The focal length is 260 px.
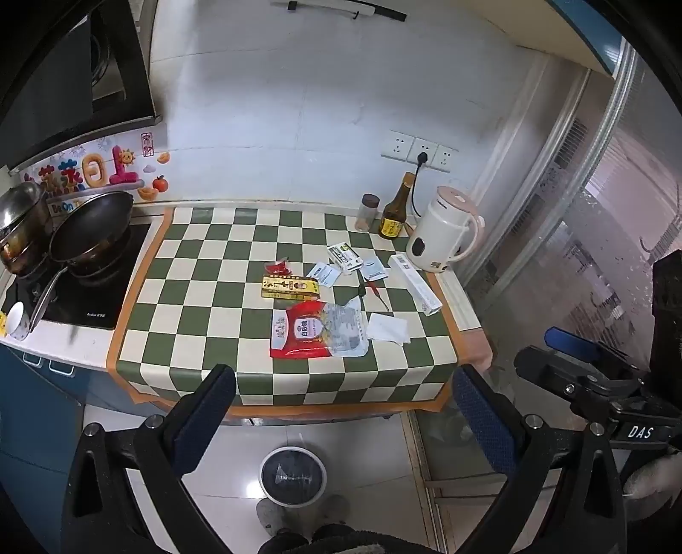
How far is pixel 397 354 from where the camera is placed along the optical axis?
0.581 meters

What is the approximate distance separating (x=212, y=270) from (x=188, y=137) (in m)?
0.400

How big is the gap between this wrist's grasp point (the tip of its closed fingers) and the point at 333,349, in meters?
0.428

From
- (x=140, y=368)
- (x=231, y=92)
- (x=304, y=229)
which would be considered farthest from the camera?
(x=304, y=229)

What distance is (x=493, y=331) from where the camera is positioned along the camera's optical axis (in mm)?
802

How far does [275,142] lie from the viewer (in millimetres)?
638

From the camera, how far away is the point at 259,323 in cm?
55.5

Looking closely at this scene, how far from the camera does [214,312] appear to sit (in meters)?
0.540

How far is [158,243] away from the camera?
0.621 m

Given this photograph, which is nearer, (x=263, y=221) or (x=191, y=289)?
(x=191, y=289)

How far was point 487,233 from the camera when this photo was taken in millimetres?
775

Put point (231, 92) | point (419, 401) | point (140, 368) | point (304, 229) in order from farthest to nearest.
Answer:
1. point (304, 229)
2. point (419, 401)
3. point (231, 92)
4. point (140, 368)

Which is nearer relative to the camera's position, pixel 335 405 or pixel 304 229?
pixel 335 405

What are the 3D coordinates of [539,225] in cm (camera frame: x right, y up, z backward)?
(56.6, 18.1, -58.2)

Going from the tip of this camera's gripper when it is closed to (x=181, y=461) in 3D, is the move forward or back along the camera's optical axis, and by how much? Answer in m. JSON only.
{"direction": "back", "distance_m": 0.072}

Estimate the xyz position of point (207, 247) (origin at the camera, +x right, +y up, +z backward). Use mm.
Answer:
(-383, 114, -659)

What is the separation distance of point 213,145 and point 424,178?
683 mm

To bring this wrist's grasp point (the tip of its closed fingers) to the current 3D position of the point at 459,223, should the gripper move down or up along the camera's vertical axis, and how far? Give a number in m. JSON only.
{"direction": "up", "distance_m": 0.212}

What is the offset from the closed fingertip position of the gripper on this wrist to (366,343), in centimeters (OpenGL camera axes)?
(5.1, -8.9, -44.7)

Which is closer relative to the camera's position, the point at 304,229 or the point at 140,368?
the point at 140,368

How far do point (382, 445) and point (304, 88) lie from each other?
1465 mm

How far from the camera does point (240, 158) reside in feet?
2.146

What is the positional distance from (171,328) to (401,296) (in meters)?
0.587

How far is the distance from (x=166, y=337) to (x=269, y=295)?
0.264 m

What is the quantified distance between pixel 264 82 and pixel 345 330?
66.4cm

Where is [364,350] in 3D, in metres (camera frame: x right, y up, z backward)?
(0.046, -0.137, -0.564)

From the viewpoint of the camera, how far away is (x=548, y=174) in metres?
0.510
